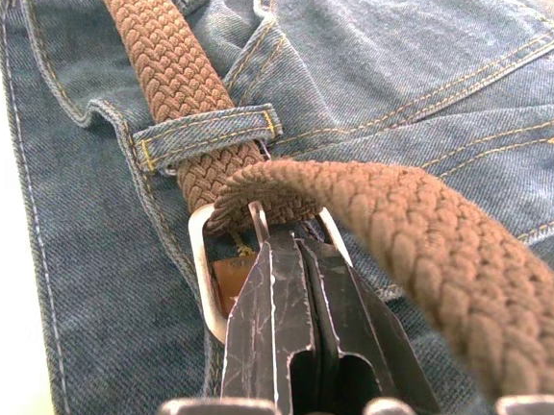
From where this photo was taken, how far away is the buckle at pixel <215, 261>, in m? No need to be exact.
0.10 metres
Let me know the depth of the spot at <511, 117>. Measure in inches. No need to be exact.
6 inches
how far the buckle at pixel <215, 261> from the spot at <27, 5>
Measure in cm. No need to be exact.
13 centimetres
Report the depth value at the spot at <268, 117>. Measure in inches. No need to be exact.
5 inches
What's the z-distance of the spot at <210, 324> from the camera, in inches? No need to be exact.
3 inches
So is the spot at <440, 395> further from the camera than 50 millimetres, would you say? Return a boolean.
true
